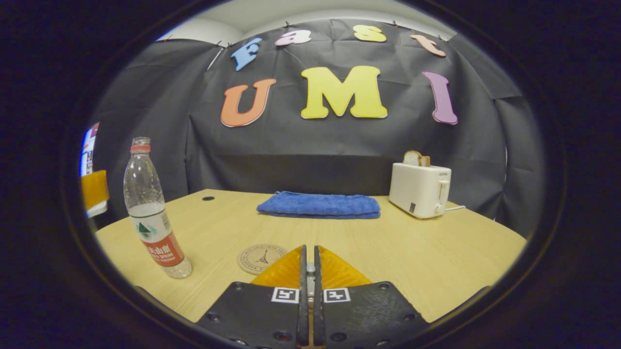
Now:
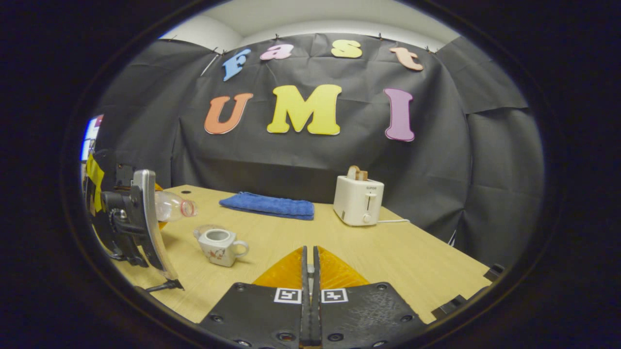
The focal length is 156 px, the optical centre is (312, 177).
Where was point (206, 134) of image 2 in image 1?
[225, 128]
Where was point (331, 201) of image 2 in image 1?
[385, 193]
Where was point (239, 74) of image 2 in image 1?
[254, 62]
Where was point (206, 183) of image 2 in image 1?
[231, 185]
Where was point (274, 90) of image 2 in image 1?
[303, 72]
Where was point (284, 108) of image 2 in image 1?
[318, 91]
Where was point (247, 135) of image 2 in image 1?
[277, 125]
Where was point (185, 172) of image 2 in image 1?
[203, 175]
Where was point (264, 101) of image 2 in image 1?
[292, 85]
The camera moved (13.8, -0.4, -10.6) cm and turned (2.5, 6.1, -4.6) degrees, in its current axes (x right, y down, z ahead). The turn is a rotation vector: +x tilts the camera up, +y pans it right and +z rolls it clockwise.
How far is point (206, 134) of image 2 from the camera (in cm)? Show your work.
Same point in image 1: (225, 128)
Lens distortion: too large to triangulate
Depth: about 72.5 cm
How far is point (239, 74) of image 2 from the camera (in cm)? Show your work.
Same point in image 1: (254, 62)
Lens distortion: too large to triangulate
Depth: about 73.5 cm
